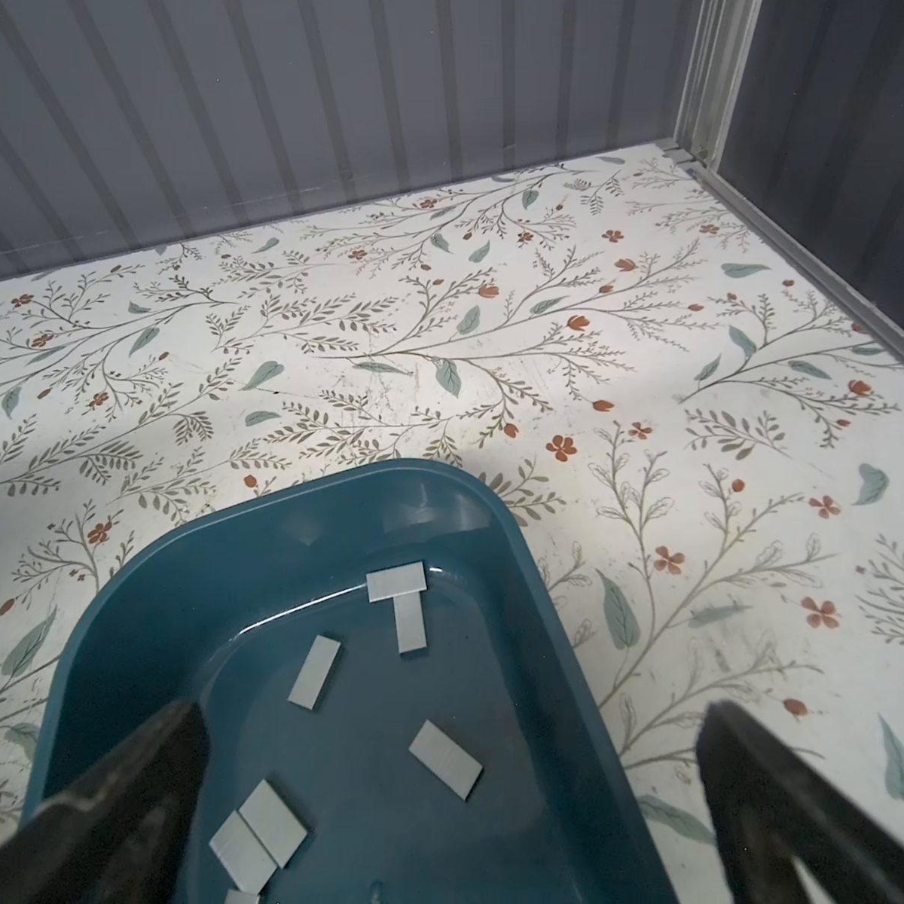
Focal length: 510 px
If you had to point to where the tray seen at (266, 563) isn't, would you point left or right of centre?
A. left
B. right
B
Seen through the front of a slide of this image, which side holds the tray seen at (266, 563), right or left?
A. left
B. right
A
